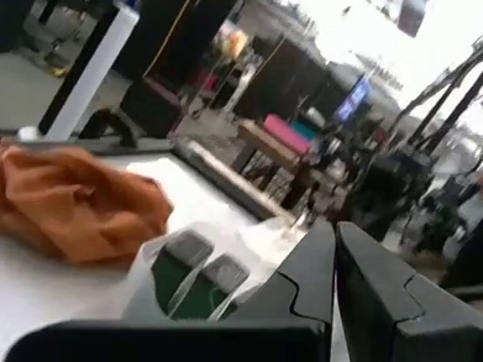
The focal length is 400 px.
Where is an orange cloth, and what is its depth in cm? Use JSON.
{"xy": [48, 198], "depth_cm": 33.5}
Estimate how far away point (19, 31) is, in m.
3.119
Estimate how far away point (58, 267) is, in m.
0.352
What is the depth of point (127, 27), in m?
2.226
